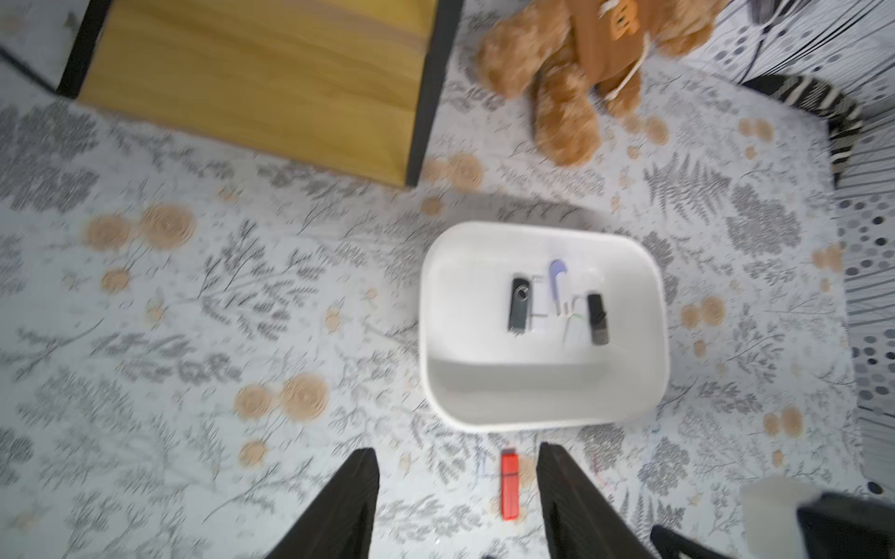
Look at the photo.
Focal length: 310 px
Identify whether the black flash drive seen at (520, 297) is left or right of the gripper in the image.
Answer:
right
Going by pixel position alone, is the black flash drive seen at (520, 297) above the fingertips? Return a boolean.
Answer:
true
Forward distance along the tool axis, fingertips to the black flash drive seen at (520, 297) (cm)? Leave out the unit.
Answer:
23.4
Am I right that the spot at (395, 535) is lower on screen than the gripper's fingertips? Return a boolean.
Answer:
true
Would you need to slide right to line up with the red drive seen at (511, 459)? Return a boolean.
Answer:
true
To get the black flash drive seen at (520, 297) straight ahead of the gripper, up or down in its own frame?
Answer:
down
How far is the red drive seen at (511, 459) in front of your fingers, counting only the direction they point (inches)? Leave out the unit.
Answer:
5.7
